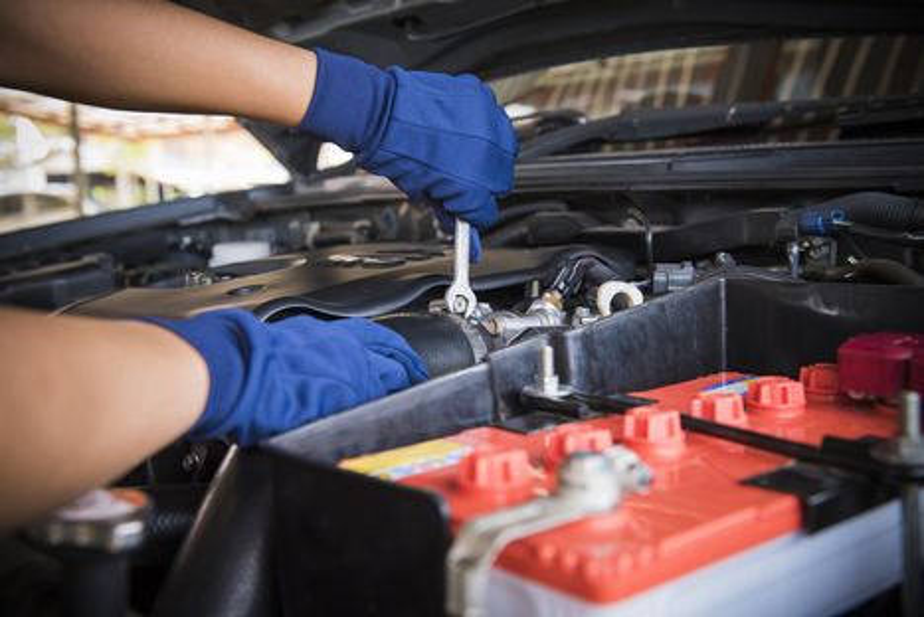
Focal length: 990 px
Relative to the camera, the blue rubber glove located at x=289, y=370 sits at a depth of 0.586 m.
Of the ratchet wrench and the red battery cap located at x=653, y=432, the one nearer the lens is the red battery cap.
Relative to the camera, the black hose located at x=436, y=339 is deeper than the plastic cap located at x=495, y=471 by 0.218 m.
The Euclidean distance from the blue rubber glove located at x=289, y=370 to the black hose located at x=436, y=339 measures 0.156 m.
